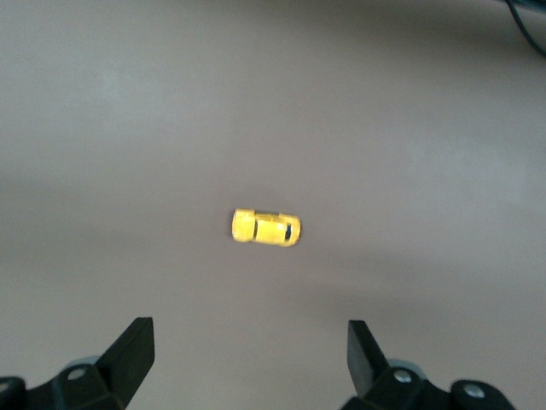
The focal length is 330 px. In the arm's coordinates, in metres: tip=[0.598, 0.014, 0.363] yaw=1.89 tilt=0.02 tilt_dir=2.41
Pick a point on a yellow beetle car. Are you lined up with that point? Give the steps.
Yellow beetle car: pixel (260, 226)
Spot straight below the gripper: (261, 223)
Offset right in the picture ≈ -0.002 m
Offset up in the picture ≈ -0.006 m
Picture right, in the arm's axes = (cos(yaw), sin(yaw)) = (cos(1.89), sin(1.89)) = (-0.314, 0.949)
Picture up, in the arm's axes = (-sin(yaw), cos(yaw)) = (-0.949, -0.314)
Move = offset right * picture right + offset up * picture up = -0.002 * (-0.314, 0.949) + (-0.006) * (-0.949, -0.314) = (0.006, 0.000) m
Goal = tip + move = (0.598, 0.014) + (0.006, 0.000) = (0.604, 0.014) m
Distance to move = sqrt(0.006^2 + 0.000^2) = 0.006 m
Lined up (within 0.02 m)? 0.006 < 0.02, so yes
